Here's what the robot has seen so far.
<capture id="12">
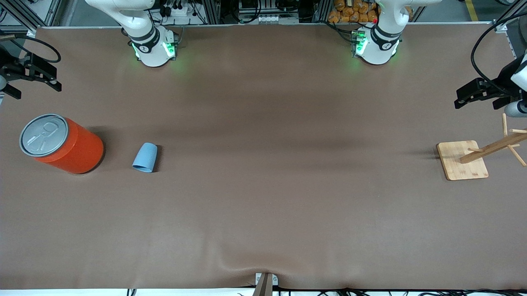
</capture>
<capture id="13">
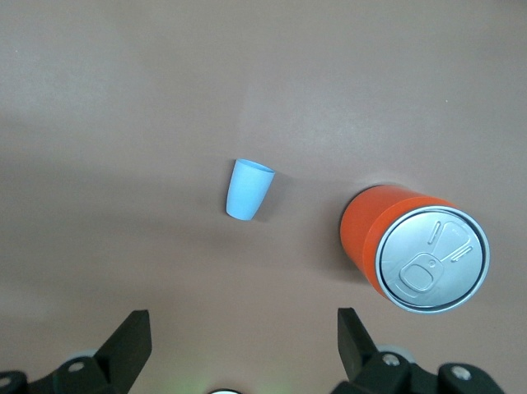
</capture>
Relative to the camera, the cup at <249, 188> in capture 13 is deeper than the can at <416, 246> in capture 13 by 12.7 cm.
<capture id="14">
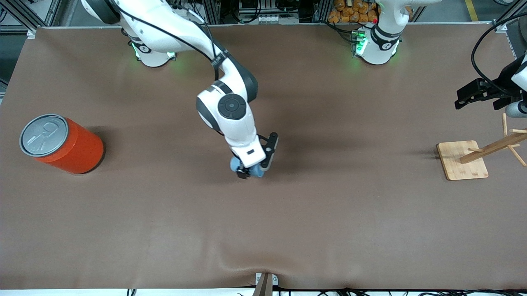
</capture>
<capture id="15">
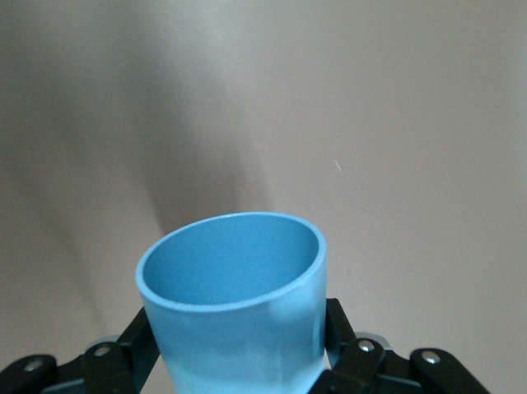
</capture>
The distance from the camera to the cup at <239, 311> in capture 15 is 11.0 cm.
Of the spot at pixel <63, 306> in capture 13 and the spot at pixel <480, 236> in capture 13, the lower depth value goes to the spot at pixel <480, 236> in capture 13.
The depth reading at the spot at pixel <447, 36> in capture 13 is 59.8 cm.
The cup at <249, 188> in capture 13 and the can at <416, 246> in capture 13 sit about 29.3 cm from each other.
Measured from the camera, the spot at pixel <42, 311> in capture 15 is 25.9 cm away.
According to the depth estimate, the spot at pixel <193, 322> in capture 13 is 69.8 cm from the camera.
